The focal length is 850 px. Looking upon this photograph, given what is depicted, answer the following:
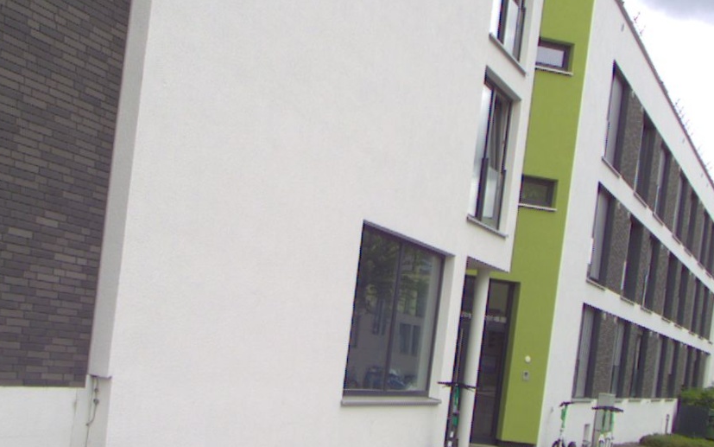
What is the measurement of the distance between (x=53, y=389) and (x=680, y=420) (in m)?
34.5

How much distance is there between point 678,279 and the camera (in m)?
34.2

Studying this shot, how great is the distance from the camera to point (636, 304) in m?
27.3

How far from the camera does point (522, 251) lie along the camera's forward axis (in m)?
19.3

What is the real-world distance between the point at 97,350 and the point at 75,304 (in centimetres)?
47

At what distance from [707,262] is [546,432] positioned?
24733 millimetres

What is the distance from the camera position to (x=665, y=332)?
107 ft

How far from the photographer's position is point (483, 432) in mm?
21446

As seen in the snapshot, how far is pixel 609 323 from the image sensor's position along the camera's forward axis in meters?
24.1

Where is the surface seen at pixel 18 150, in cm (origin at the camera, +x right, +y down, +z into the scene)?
(-261, -54, 646)

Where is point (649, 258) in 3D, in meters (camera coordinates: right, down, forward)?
(9.87, 1.28, 30.31)

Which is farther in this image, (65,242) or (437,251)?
(437,251)

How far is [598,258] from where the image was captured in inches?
911

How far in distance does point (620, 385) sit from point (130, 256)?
74.1 feet

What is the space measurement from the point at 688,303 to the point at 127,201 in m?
33.8

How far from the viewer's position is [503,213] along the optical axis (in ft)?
53.0

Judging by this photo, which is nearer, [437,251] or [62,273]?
[62,273]

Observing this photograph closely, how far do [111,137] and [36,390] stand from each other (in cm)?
218

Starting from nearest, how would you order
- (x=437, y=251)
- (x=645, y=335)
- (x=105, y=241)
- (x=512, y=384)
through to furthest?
(x=105, y=241) < (x=437, y=251) < (x=512, y=384) < (x=645, y=335)

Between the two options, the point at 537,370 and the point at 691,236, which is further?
the point at 691,236

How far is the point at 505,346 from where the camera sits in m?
19.1

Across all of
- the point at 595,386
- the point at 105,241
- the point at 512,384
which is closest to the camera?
the point at 105,241

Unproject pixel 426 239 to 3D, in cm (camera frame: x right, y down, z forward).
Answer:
(101, 26, 1289)
